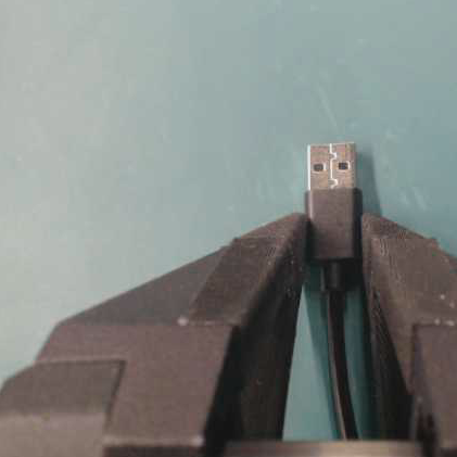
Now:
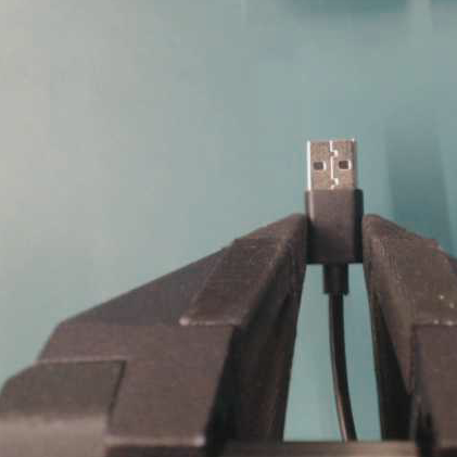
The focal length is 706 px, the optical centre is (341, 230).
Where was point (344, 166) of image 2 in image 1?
moved
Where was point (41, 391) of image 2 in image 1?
on the gripper
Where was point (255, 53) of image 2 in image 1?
out of view
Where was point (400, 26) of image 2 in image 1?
out of view
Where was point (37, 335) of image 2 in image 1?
out of view
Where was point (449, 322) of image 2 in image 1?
on the gripper
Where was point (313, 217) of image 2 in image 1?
moved
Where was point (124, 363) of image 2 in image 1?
on the gripper
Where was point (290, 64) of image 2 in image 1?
out of view
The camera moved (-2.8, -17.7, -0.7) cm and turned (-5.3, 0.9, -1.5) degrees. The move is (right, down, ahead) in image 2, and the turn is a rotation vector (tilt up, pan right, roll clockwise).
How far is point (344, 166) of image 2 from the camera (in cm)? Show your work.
In image 1: it moved, so can't triangulate
Depth ≈ 16.3 cm
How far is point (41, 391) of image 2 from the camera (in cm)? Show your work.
In image 1: it moves with the camera, so can't triangulate
Depth ≈ 7.0 cm
